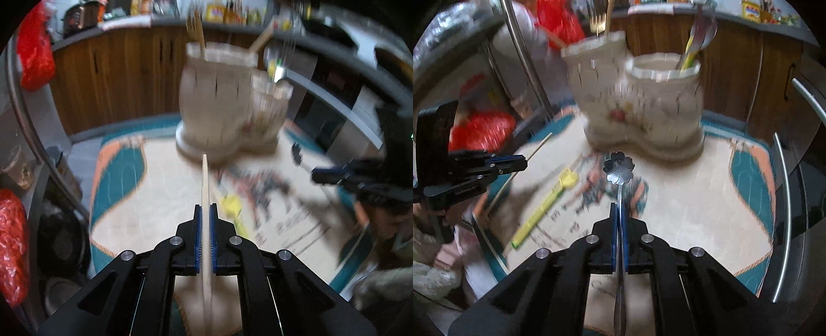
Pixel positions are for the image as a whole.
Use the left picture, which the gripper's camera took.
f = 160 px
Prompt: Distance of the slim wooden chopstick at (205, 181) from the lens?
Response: approximately 14.5 centimetres

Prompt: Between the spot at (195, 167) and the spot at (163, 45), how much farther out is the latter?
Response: approximately 46.6 centimetres

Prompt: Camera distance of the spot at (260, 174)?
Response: approximately 23.4 centimetres

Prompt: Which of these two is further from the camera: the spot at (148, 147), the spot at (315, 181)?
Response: the spot at (148, 147)

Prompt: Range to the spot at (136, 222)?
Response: approximately 16.0 centimetres

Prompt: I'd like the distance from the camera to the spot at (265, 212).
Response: approximately 19.1 centimetres

